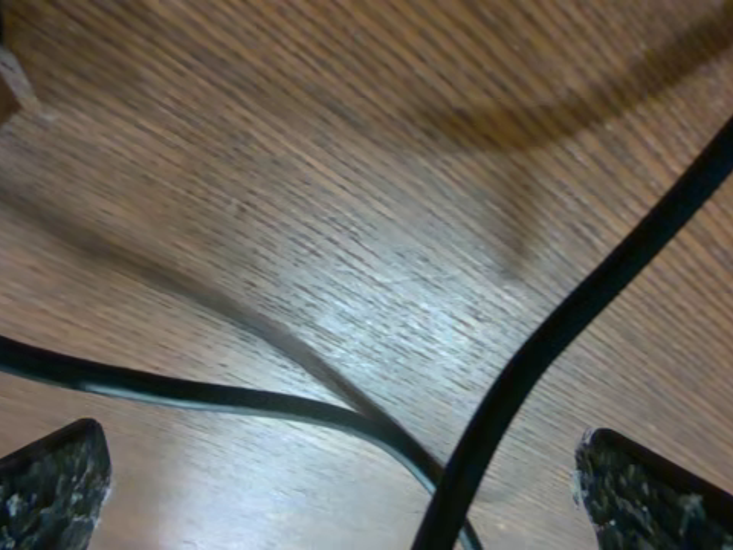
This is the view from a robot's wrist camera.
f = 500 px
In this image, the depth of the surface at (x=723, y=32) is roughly 0.08 m.
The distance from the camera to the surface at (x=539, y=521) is 0.17 m.
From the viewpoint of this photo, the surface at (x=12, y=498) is 0.07 m away.
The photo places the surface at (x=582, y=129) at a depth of 0.09 m.
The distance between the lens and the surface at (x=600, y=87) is 0.09 m.
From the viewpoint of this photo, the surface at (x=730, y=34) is 0.08 m away.
